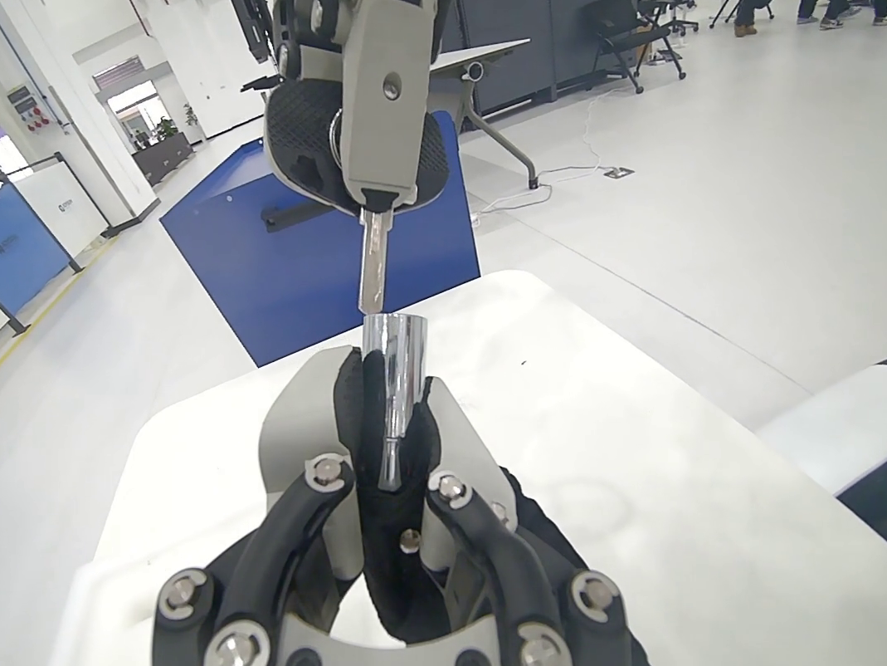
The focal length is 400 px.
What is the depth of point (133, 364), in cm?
217.3
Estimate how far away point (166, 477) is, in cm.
46.3
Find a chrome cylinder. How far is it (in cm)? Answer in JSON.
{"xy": [397, 335], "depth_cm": 11.1}
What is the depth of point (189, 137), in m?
6.276
